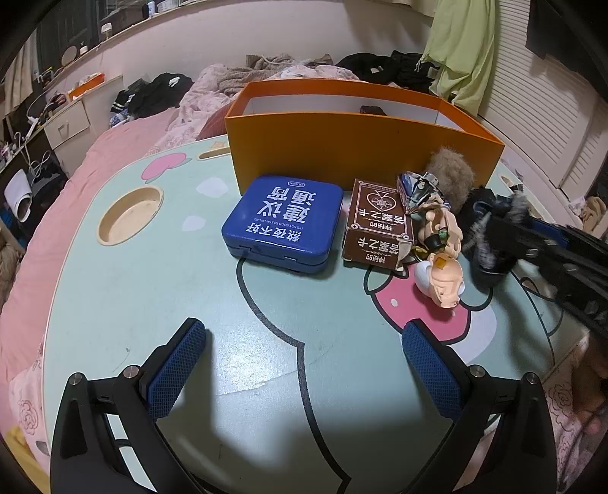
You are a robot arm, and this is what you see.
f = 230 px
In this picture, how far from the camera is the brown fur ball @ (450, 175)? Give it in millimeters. 128 millimeters or so.
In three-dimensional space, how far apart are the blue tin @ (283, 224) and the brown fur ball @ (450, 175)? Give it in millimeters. 116 millimeters or so.
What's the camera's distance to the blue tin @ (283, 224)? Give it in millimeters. Roughly 128 millimeters.
